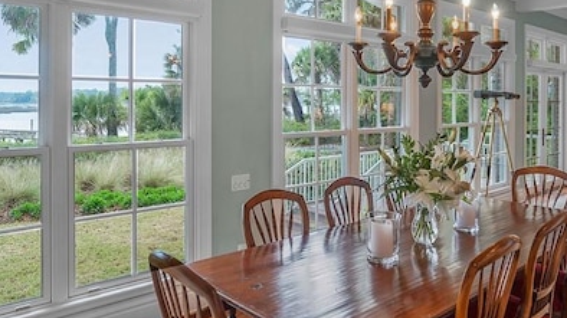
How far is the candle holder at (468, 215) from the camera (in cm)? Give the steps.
Endpoints: (475, 196), (474, 234)
Actual span ≈ 22.1 cm
Span in the image = √((475 - 474)² + (234 - 196)²) = 38 px
Focal length ≈ 470 px
Depth = focal length · actual span / span in the image = 470 · 22.1 / 38 = 273.3 cm
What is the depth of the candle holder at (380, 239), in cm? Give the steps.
Endpoints: (384, 212), (383, 266)
Actual span ≈ 24.5 cm
Span in the image = √((384 - 383)² + (266 - 212)²) = 54 px
Depth = focal length · actual span / span in the image = 470 · 24.5 / 54 = 213.2 cm
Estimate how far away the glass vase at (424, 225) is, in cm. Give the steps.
Endpoints: (424, 206), (424, 245)
Actual span ≈ 19.6 cm
Span in the image = 245 - 206 = 39 px
Depth = focal length · actual span / span in the image = 470 · 19.6 / 39 = 236.2 cm
